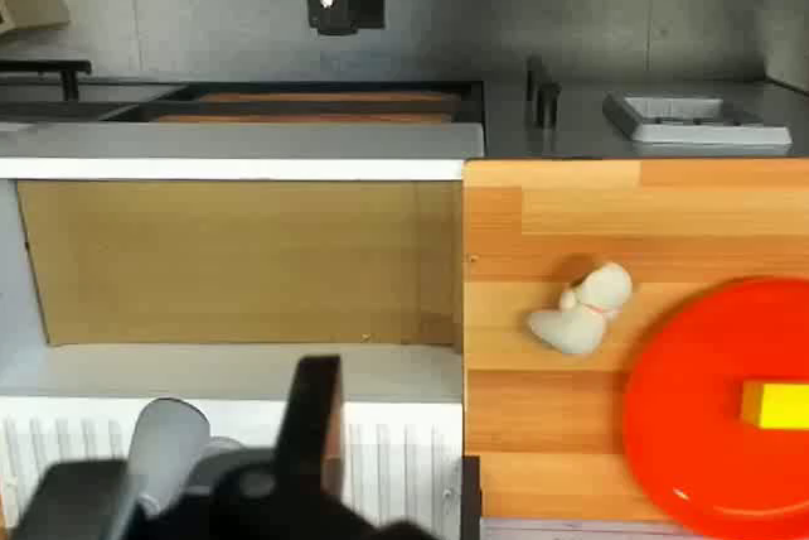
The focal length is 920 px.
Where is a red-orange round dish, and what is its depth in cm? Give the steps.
Location: (757, 486)
Opposite edges: (719, 538), (799, 281)
Apparent size = √((799 − 719)² + (538 − 281)²) = 269 px
Real size ≈ 17.9 cm
Distance = focal length × real size / apparent size = 920 × 17.9 / 269 = 61.2 cm
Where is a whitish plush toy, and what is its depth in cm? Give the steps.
Location: (567, 328)
Opposite edges: (546, 342), (632, 284)
Apparent size = √((632 − 546)² + (342 − 284)²) = 104 px
Real size ≈ 6.3 cm
Distance = focal length × real size / apparent size = 920 × 6.3 / 104 = 55.7 cm
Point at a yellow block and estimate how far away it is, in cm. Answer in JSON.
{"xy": [785, 406], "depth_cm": 59.2}
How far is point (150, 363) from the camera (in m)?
0.699
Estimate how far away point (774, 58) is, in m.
1.132
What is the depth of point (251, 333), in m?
0.711
